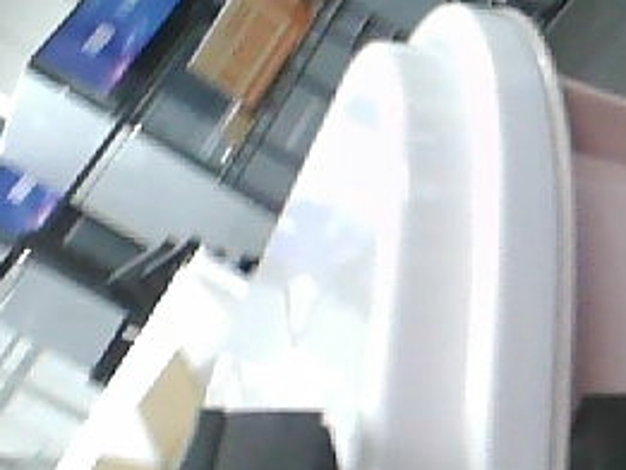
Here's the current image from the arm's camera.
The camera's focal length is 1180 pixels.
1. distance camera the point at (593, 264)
14.7 centimeters
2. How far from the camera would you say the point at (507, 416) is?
11.6 centimeters
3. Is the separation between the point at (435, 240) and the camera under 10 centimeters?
no
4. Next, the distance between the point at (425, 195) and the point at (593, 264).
2.5 centimeters
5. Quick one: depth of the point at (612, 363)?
13.8 centimeters
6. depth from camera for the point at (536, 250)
13.2 centimeters
